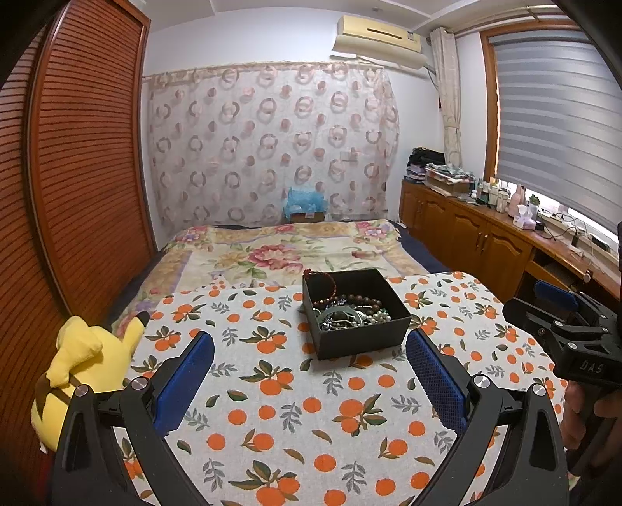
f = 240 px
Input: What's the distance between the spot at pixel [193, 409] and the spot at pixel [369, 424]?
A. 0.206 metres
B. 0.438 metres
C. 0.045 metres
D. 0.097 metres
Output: A.
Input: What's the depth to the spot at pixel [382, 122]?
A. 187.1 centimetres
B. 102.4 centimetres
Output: A.
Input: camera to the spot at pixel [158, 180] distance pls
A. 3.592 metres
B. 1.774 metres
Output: B.
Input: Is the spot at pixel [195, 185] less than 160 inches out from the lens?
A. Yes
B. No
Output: A.
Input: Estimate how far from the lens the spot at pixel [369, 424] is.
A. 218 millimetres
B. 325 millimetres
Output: A.
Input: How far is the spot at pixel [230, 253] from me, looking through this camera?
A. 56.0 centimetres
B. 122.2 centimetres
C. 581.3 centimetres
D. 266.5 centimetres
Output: B.
